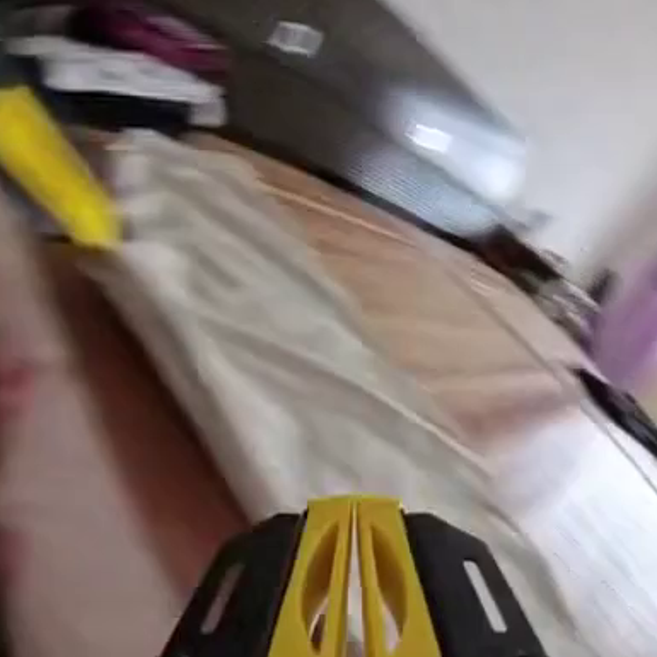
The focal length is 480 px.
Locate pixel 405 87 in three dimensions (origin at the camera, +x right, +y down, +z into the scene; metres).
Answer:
(0.449, -1.504, 2.835)

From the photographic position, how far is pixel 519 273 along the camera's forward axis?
4160mm

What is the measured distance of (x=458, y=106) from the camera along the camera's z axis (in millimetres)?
3180

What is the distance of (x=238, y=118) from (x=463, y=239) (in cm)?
243.4

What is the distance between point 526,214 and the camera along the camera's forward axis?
4481 millimetres

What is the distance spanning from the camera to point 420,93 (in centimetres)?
292.5

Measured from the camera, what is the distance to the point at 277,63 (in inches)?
89.30

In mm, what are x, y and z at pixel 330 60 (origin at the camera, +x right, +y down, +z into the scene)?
(-3, -1444, 2436)

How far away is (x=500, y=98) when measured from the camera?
335.8 centimetres

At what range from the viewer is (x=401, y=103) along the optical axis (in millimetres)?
2880

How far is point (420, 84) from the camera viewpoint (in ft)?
9.457

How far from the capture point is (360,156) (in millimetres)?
2928

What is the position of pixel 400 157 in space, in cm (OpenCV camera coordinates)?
(45.7, -113.9, 312.8)
